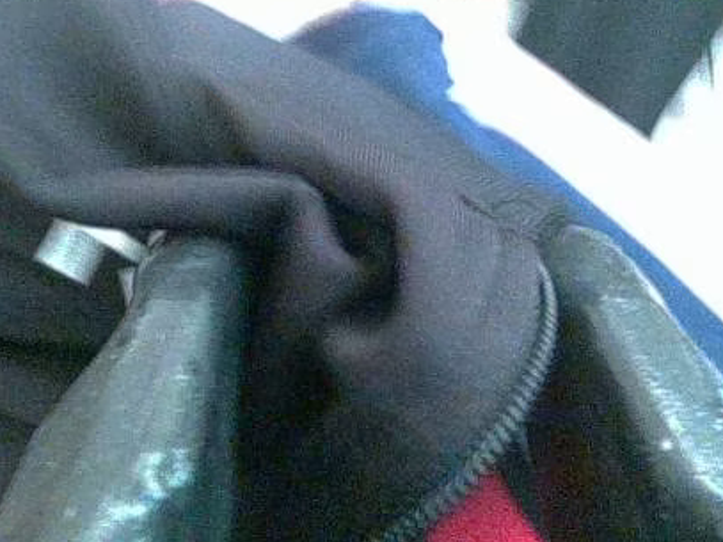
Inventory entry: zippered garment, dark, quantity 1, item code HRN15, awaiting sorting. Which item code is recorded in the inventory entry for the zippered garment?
The recorded item code is HRN15.
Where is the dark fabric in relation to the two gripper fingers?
Between the two fingers
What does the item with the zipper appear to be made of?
Dark woven fabric
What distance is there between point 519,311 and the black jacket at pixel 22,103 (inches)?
Just about 2.5 in.
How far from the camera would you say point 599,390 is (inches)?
About 2.6 in from the camera.
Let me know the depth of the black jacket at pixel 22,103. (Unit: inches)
Around 3.4 in.
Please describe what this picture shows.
The picture shows a bunched dark garment with a zipper between two shiny dark gripper fingers, with blue material behind it and a small patch of red below.
